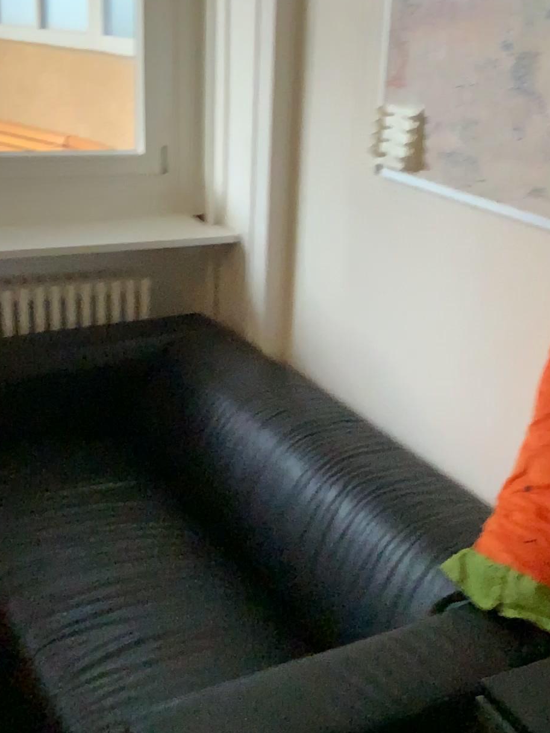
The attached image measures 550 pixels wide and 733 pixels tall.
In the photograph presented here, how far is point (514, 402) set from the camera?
1892 millimetres

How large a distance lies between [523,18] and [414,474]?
916mm

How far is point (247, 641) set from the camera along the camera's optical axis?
1.84m

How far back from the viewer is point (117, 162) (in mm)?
3064

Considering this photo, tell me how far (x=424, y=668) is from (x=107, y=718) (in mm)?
569

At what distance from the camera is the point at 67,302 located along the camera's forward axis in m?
2.91

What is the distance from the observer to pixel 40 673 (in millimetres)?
1795

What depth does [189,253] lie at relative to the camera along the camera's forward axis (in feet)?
10.1

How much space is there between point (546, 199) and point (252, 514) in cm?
100

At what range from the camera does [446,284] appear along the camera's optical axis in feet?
6.69

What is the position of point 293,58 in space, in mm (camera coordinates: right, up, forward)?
(47, 802, 2464)

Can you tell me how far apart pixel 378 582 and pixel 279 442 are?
18.0 inches

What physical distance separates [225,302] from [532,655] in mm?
1934

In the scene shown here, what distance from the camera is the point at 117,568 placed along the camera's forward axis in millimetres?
2051

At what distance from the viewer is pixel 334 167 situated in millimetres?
2419

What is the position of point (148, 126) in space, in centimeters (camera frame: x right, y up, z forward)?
(-47, 89, 353)

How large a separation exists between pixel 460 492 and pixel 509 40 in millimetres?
880

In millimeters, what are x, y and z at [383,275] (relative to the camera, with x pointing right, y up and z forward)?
(257, 216, 2266)
